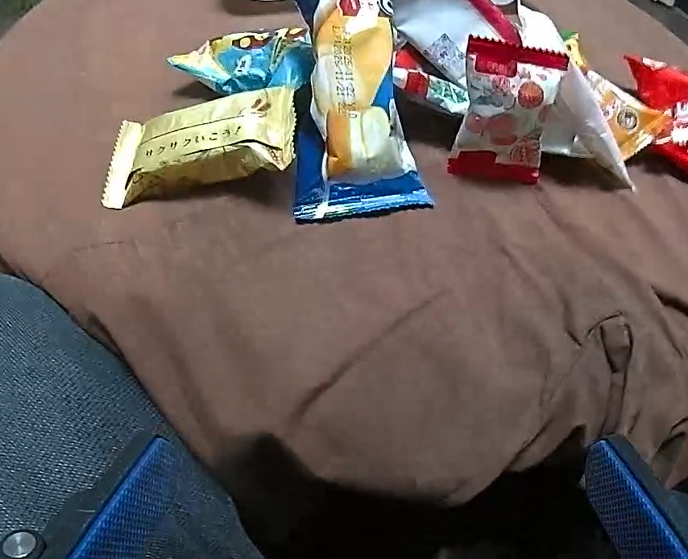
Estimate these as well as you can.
[INFO] the surface at column 312, row 368 camera depth: 14.8 cm
[INFO] the surface at column 386, row 459/the surface at column 304, row 140 farther from lens: The surface at column 304, row 140
[INFO] distance camera to the surface at column 203, row 6: 34.4 cm
